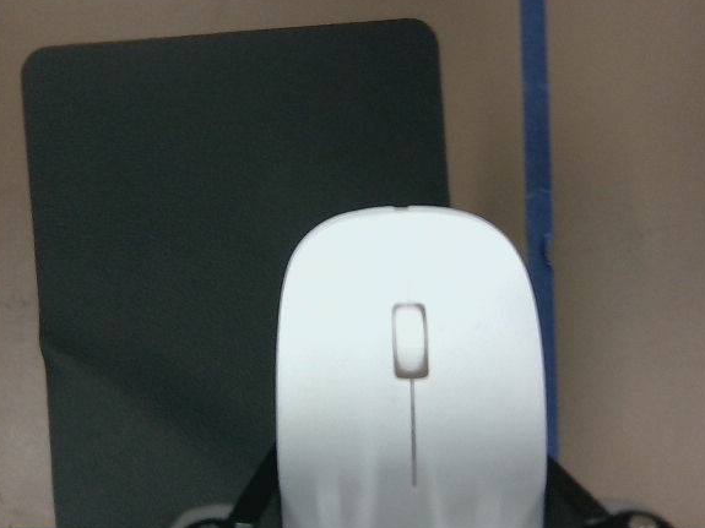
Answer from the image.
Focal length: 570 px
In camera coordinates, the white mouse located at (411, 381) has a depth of 119 millimetres.
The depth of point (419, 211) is 121 millimetres.
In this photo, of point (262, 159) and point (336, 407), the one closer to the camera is point (336, 407).
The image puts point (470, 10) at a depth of 213 millimetres.
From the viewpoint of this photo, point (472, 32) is 213 millimetres away.
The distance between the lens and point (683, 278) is 213 millimetres.
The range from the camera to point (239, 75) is 216 millimetres.
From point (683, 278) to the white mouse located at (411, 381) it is 148 millimetres.
